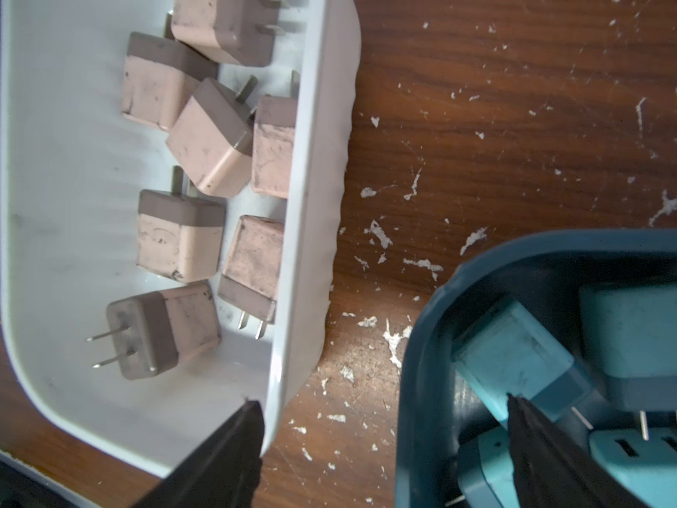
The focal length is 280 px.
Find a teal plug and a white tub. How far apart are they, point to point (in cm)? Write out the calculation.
Teal plug: pixel (508, 355), depth ≈ 12.3 cm
White tub: pixel (79, 159), depth ≈ 16.2 cm
Offset in the image plane ≈ 24.3 cm
Depth offset = 16.2 - 12.3 = 3.9 cm
Straight-line distance = √(offset in the image plane² + depth offset²) = √(24.3² + 3.9²) = 24.6 cm
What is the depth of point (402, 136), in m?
0.156
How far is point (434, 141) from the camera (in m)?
0.152
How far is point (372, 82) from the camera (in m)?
0.158
